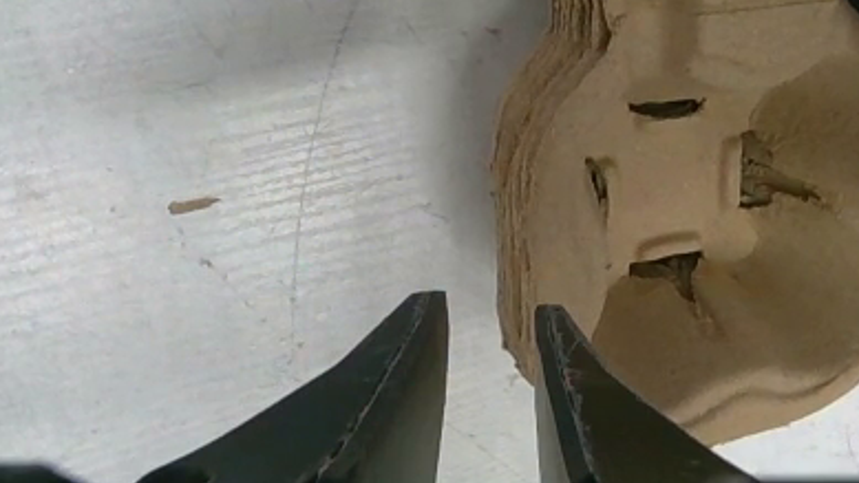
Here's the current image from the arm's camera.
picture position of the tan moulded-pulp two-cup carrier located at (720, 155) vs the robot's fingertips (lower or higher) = higher
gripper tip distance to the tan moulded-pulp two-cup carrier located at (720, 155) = 10 cm
